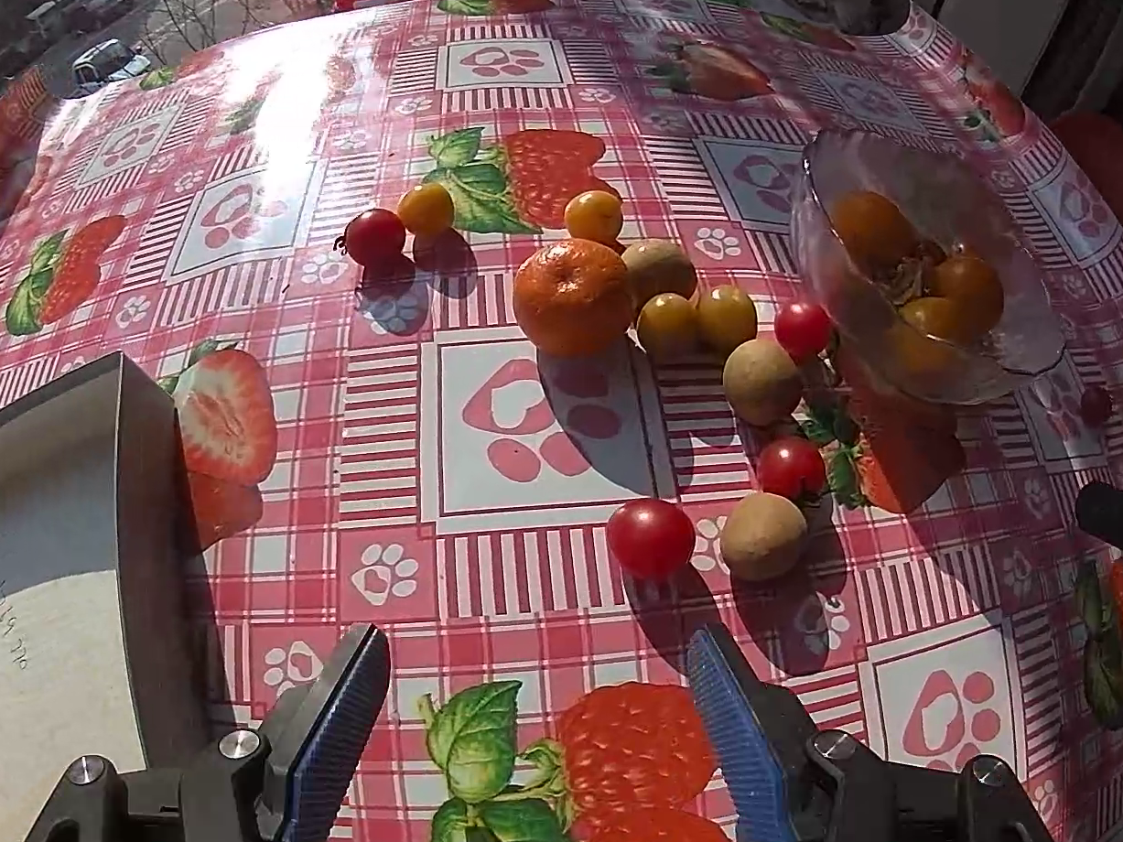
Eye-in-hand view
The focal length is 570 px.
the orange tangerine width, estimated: 0.036 m.
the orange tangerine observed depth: 0.158 m.
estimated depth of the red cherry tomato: 0.145 m.
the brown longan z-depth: 0.142 m.
